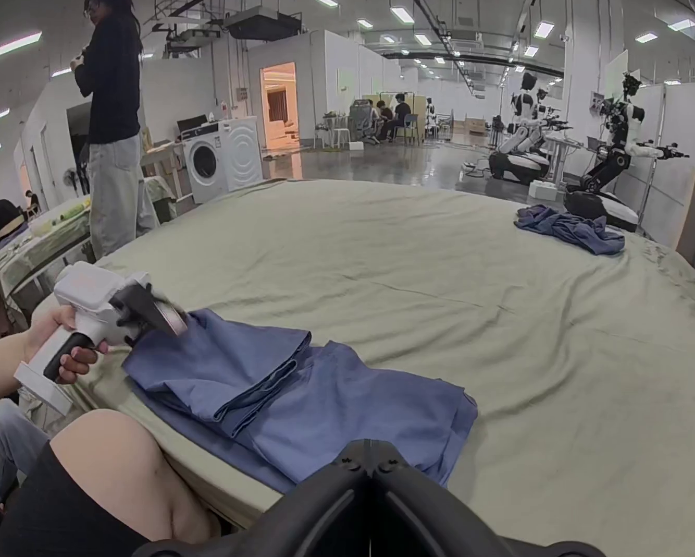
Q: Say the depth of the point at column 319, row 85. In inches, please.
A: 252.5 in, roughly.
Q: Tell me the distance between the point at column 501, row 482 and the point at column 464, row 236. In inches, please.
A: About 22.8 in apart.
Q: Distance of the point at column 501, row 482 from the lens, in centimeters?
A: Maybe 20.2 cm.
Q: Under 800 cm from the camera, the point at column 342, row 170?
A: Yes
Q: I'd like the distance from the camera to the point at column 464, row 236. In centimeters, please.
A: Estimated at 68.4 cm.
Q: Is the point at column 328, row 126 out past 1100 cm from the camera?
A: No
